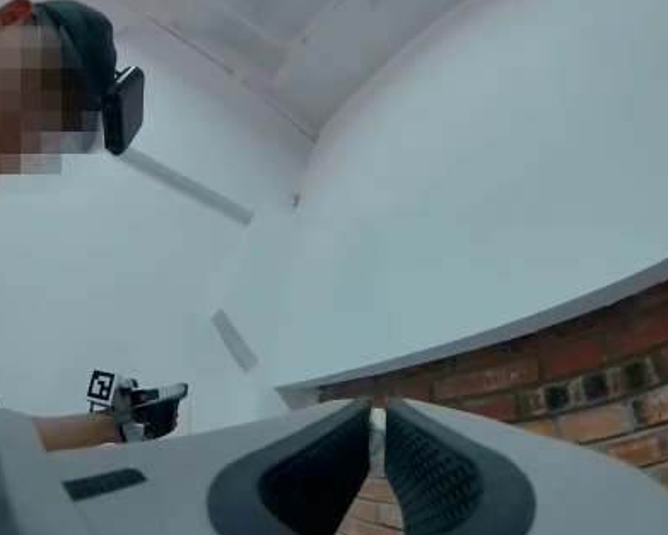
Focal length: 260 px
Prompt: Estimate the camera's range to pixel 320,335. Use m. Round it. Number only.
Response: 0.69

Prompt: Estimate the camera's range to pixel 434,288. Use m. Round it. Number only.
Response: 0.44

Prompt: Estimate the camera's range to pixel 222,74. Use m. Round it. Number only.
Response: 1.43

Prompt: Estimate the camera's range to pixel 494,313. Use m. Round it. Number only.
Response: 0.33

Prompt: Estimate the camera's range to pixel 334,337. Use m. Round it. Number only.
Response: 0.64

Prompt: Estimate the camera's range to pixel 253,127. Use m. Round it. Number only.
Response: 1.44

